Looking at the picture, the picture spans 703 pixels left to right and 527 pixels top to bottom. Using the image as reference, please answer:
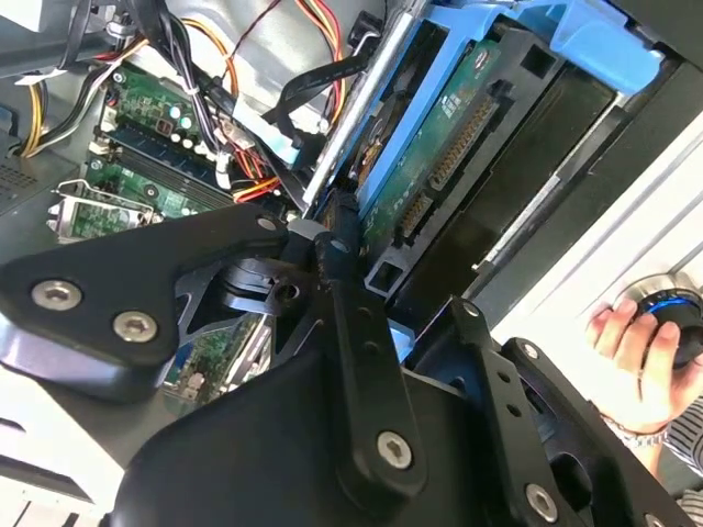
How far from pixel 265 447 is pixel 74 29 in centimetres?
25.0

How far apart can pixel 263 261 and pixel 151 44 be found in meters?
0.181

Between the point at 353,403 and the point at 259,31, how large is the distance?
0.299 m

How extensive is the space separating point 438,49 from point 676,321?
352 mm

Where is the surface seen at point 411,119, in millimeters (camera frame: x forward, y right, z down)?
(138, 20, -45)

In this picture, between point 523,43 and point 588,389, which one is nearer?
point 523,43

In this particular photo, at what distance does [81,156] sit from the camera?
33.9cm

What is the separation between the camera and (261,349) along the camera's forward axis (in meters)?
0.371

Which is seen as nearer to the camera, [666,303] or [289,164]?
[289,164]

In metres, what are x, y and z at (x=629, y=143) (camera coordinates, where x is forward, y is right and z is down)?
(0.157, 0.102, -0.043)

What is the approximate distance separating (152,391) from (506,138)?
97 mm

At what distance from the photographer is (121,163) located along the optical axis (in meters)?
0.324

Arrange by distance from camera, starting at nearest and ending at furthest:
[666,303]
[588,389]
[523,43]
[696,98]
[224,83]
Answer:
[523,43] < [696,98] < [224,83] < [666,303] < [588,389]

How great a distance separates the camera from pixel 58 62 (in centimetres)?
22.6

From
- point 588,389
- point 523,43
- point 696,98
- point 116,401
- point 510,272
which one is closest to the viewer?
point 116,401

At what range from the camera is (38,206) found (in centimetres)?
30.7

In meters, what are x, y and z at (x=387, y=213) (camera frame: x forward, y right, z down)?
(0.135, 0.012, -0.015)

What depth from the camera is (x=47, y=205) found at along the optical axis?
317 mm

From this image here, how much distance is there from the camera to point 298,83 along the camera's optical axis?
7.55 inches

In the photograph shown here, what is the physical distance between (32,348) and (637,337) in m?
0.428

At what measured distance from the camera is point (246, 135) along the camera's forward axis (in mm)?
267

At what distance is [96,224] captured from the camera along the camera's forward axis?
14.14 inches

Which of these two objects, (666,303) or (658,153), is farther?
(666,303)
